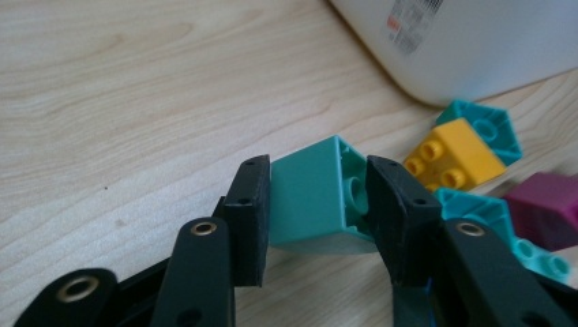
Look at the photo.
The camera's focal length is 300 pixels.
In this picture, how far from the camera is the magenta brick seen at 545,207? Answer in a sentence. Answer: The magenta brick seen at 545,207 lies at roughly 13.2 centimetres from the camera.
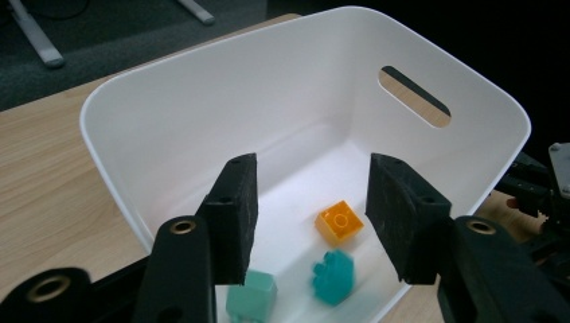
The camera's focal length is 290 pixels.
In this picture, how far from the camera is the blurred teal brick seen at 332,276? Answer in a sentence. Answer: The blurred teal brick seen at 332,276 lies at roughly 24.0 centimetres from the camera.
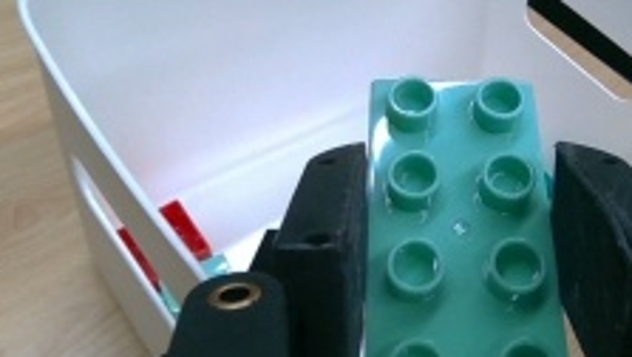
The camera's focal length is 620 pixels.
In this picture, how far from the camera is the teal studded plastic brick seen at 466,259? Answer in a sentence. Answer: The teal studded plastic brick seen at 466,259 lies at roughly 10.2 centimetres from the camera.
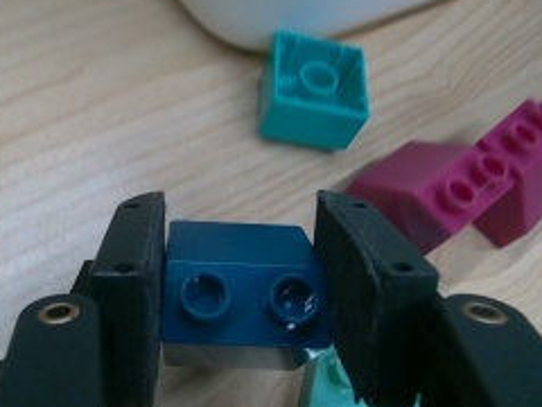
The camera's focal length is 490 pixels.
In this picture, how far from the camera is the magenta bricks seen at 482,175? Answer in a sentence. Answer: The magenta bricks seen at 482,175 lies at roughly 15.0 centimetres from the camera.
